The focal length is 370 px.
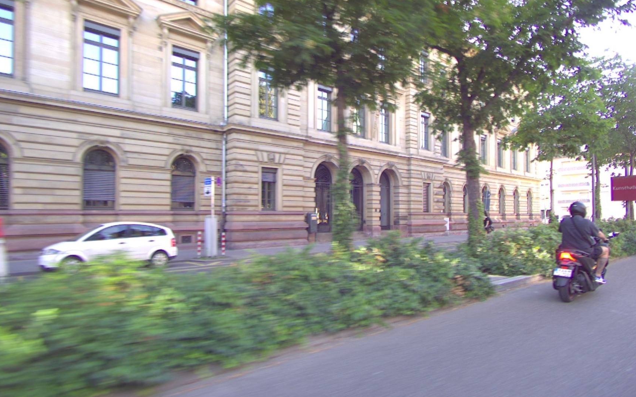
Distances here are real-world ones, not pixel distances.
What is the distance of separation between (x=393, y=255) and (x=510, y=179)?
37.3m

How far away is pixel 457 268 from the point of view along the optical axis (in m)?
6.48

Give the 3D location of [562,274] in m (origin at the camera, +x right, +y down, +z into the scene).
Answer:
(3.95, 1.17, 5.90)

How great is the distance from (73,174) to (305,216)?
1104 cm

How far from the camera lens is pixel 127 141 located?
15.4 meters

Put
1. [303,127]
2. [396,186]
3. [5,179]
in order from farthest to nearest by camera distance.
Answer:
[396,186] > [303,127] > [5,179]

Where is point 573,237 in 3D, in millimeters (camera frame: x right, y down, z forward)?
(4457, 650, 6387)

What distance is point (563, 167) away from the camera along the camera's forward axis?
6288 centimetres

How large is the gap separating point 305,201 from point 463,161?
10732mm

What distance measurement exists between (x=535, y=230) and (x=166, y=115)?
14.8 meters

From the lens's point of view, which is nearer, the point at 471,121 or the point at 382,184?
the point at 471,121

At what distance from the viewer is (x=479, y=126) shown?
452 inches

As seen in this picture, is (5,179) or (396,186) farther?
(396,186)

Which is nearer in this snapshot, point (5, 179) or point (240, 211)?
point (5, 179)

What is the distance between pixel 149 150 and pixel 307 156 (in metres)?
8.26

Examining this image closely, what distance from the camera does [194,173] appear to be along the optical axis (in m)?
17.6

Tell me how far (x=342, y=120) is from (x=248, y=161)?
1161 centimetres

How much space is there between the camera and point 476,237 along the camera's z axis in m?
11.1

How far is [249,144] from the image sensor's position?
59.4 ft

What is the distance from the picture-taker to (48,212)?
44.6ft

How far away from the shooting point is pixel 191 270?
35.0 feet

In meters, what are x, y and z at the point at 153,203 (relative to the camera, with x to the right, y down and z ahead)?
(-7.22, 0.23, 16.05)

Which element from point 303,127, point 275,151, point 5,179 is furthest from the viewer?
point 303,127
